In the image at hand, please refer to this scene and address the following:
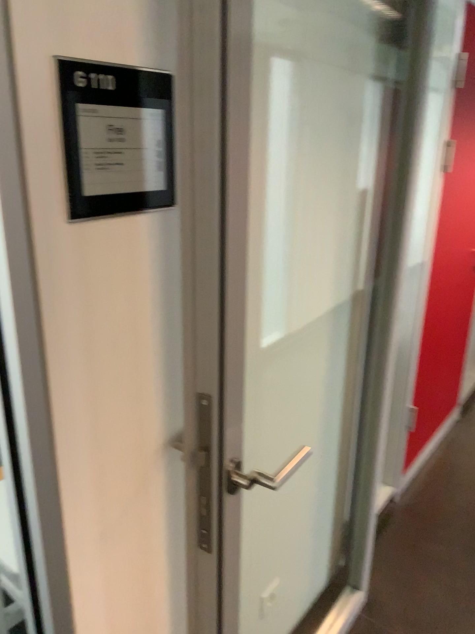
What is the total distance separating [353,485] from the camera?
182 cm

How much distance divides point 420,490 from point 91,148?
2376mm

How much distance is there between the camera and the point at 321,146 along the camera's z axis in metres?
1.25

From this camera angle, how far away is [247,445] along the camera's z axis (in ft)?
4.17

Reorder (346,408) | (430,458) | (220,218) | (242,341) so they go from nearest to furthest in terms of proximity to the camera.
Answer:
(220,218) → (242,341) → (346,408) → (430,458)

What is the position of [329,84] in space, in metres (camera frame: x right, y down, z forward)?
(0.21, -0.52, 1.22)

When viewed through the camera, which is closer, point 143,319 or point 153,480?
point 143,319

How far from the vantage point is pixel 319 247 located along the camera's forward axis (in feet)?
4.40

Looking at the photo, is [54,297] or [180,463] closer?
[54,297]

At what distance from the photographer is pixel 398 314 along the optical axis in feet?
6.52

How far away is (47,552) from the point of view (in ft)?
2.85

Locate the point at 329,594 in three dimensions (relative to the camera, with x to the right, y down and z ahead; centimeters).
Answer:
(34, 104, 194)

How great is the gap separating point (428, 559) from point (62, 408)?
1.90 metres

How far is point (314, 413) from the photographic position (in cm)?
152

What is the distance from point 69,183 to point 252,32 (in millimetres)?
462

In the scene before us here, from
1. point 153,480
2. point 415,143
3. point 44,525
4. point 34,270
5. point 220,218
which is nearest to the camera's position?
point 34,270

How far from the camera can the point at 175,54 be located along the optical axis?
830 millimetres

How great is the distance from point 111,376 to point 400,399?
1.68 m

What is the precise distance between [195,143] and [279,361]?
66cm

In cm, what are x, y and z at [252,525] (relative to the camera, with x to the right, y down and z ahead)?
(4, 56, 136)

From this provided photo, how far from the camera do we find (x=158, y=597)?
1.09m

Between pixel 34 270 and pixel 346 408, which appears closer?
pixel 34 270

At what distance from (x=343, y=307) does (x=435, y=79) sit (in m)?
0.64
